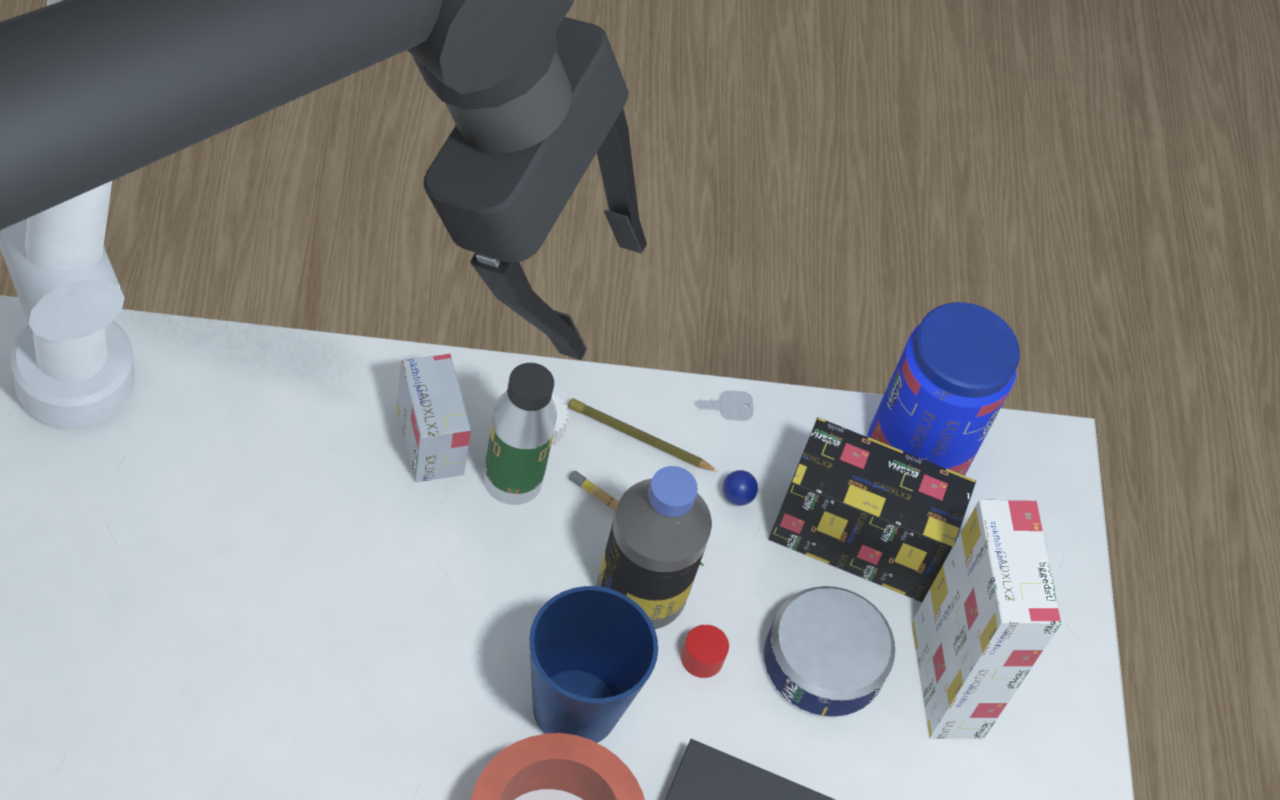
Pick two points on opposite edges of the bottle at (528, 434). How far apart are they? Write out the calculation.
Real size: about 4.1 cm
Endpoints: (491, 427), (551, 439)
Size in pixels = sqrt((551 - 491)^2 + (439 - 427)^2) = 61 px
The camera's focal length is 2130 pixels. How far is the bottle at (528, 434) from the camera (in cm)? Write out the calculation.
Distance = focal length * real size / size in pixels = 2130 * 4.1 / 61 = 143.2 cm
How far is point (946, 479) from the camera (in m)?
1.459
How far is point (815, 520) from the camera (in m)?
1.463
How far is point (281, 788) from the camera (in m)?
1.349
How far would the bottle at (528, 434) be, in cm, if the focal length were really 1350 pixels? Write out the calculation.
Distance = focal length * real size / size in pixels = 1350 * 4.1 / 61 = 90.7 cm
